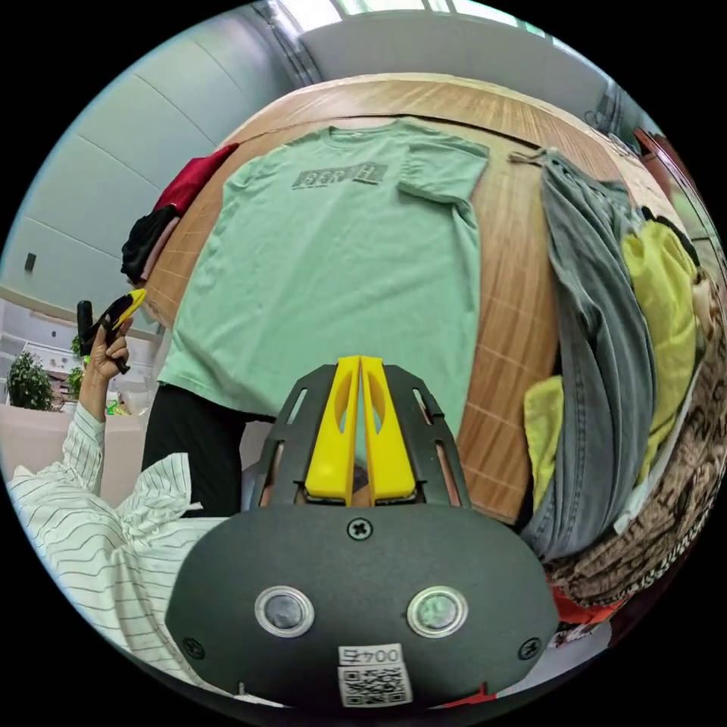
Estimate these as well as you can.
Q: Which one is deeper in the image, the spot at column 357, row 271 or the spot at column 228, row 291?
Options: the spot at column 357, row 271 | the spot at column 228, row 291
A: the spot at column 228, row 291
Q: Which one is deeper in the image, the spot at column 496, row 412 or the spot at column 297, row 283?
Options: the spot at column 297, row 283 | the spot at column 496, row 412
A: the spot at column 297, row 283
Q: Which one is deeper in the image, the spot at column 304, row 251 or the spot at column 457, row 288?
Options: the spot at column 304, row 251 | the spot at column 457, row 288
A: the spot at column 304, row 251
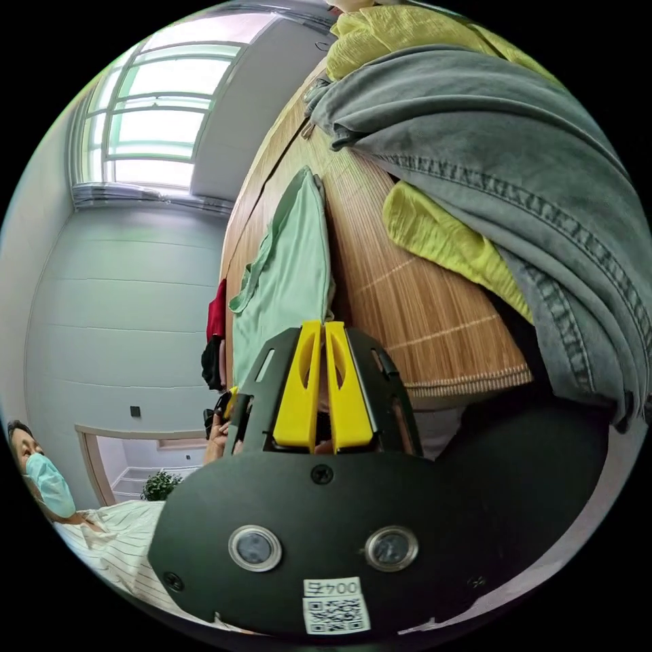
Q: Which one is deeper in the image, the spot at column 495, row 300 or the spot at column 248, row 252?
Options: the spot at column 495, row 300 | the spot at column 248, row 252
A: the spot at column 248, row 252
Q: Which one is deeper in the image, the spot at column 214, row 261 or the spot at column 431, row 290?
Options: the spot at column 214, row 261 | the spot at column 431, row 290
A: the spot at column 214, row 261
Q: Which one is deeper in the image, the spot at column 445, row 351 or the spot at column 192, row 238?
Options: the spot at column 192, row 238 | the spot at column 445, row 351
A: the spot at column 192, row 238
